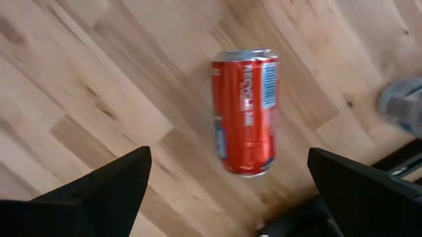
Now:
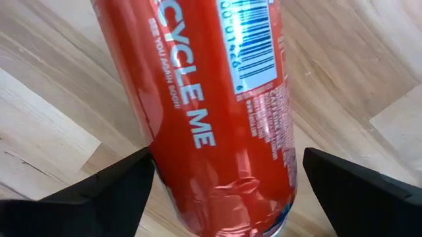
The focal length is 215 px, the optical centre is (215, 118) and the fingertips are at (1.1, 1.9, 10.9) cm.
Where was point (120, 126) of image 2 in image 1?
[188, 119]
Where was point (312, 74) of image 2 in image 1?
[291, 105]
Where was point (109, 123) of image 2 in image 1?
[182, 117]
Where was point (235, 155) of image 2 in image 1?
[260, 131]
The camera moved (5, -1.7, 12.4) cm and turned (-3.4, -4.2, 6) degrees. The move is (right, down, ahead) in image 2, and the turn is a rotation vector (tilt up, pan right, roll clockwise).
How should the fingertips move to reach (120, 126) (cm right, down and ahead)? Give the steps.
Same point in image 1: (188, 119)
Lens distortion: small
With the camera's turn undone = (188, 119) rotated by (3.4, 4.2, -6) degrees = (203, 108)
Disparity in x = 203 - 120 = 83 px
Pixels from centre = 203 - 215 = -12 px
Depth = (focal length · move right - pixels from centre · move ahead) / disparity = (215 · 5 - (-12) · 12.4) / 83 = (1075 - (-148.8)) / 83 = 1223.8 / 83 = 14.7 cm
Right of the camera = (x - centre x) · depth / focal length = (120 - 215) · 14.7 / 215 = -6.5 cm
Down from the camera = (y - centre y) · depth / focal length = (126 - 118) · 14.7 / 215 = 0.5 cm
Offset = (right, down, depth) - fingertips = (-6.5, 0.5, 14.7) - (1.1, 1.9, 10.9) = (-7.6, -1.4, 3.8) cm
Between the fingers? no
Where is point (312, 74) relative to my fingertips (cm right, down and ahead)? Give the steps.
Same point in image 1: (291, 105)
Lens distortion: small
With the camera's turn undone = (291, 105) rotated by (3.4, 4.2, -6) degrees = (307, 83)
Disparity in y = 83 - 74 = 9 px, too small to triangulate
Depth ≈ 12.2 cm
Right of the camera = (x - centre x) · depth / focal length = (312 - 215) · 12.2 / 215 = 5.5 cm
Down from the camera = (y - centre y) · depth / focal length = (74 - 118) · 12.2 / 215 = -2.5 cm
Offset = (right, down, depth) - fingertips = (5.5, -2.5, 12.2) - (1.1, 1.9, 10.9) = (4.4, -4.4, 1.3) cm
Between the fingers? no
